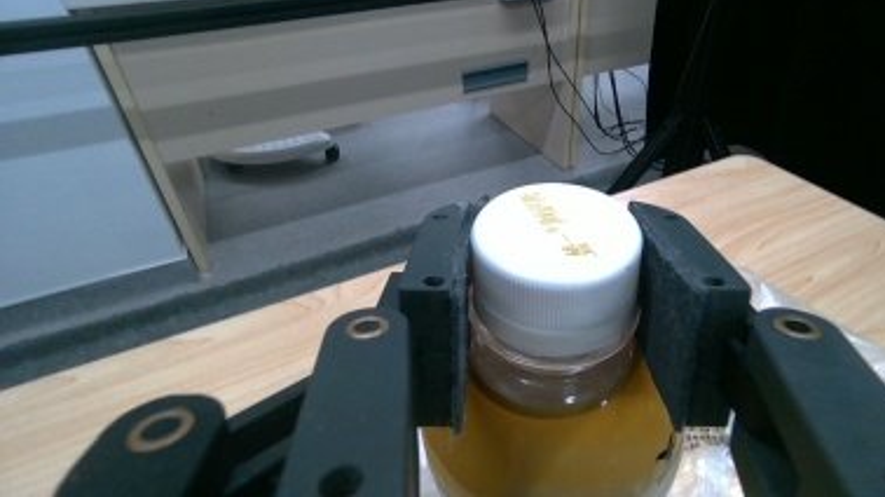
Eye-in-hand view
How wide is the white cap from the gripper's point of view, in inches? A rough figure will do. around 1 inch
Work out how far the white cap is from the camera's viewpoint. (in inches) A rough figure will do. around 4 inches
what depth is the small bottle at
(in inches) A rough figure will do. around 3 inches
